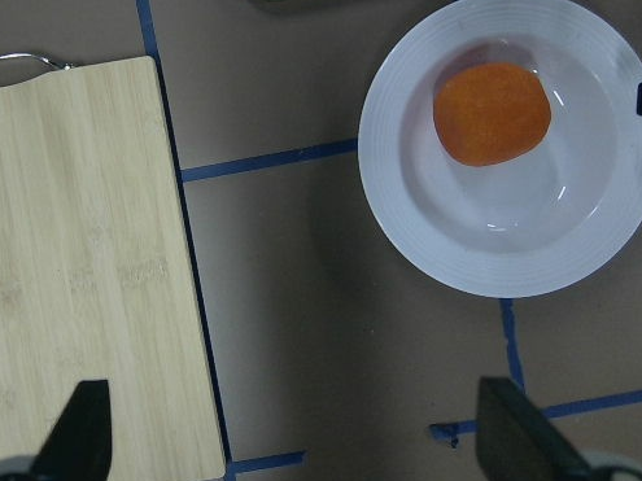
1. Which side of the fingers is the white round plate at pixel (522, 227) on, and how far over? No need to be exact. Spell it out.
Twenty centimetres right.
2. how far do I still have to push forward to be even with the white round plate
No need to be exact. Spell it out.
Thirty centimetres.
